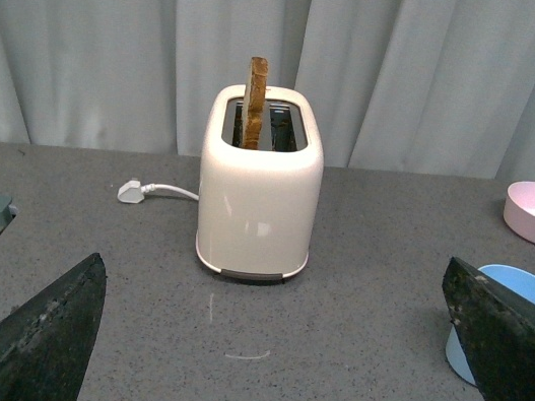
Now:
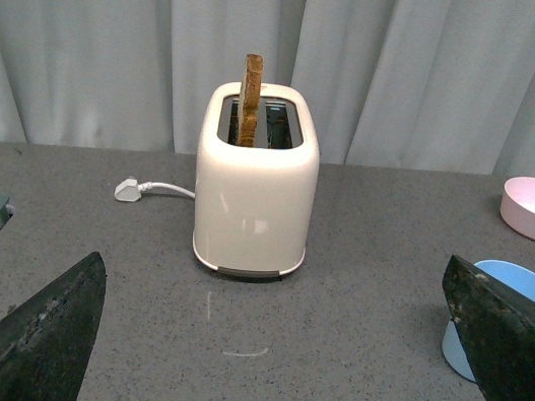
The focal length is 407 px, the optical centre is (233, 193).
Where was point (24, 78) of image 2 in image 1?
[28, 79]
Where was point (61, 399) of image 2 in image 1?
on the gripper
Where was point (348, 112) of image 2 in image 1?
[352, 115]
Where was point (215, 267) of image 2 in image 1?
[218, 269]
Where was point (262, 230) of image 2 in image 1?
[265, 233]
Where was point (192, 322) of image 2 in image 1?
[195, 324]
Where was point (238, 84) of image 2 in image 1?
[242, 87]
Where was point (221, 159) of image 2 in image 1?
[225, 162]
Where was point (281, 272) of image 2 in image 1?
[284, 275]
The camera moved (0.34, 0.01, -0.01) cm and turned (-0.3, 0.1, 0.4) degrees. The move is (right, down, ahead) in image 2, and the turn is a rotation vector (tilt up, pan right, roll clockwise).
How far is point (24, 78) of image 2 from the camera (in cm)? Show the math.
Match in image 1: (28, 79)
Lens distortion: small
Corrected for the turn = (28, 79) rotated by (0.3, -0.1, -0.4) degrees = (26, 78)
Parallax in x = 26 - 24 = 2 px, too small to triangulate
Depth by eye: about 68.6 cm
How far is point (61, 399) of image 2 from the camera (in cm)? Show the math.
Match in image 1: it moves with the camera, so can't triangulate
Depth by eye: about 8.0 cm
